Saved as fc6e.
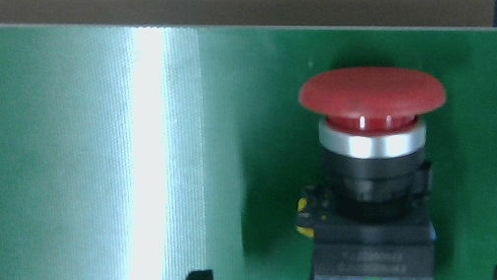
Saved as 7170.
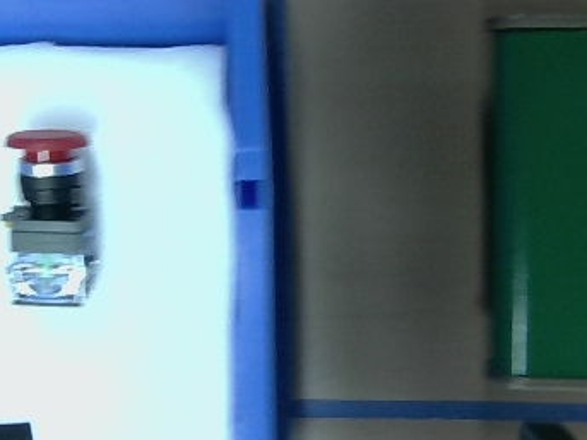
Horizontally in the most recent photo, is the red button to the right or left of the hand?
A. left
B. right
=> A
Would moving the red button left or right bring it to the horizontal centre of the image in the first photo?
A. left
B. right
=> A
